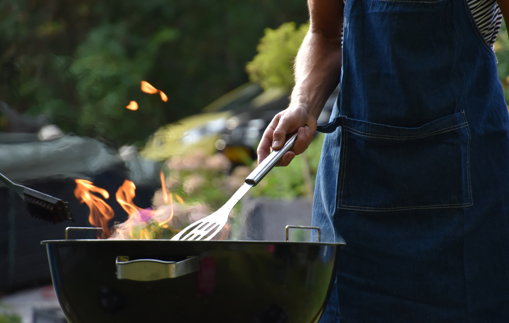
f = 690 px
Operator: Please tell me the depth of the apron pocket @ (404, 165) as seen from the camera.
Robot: approx. 47.2 inches
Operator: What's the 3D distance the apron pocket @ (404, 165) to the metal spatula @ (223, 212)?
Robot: approx. 13.1 inches
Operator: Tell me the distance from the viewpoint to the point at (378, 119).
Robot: approx. 48.1 inches
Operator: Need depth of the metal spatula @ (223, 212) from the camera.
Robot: approx. 43.2 inches
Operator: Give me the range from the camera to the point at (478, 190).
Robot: approx. 46.5 inches
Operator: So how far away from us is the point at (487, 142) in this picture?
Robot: approx. 47.3 inches
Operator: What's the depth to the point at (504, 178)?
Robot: approx. 46.7 inches
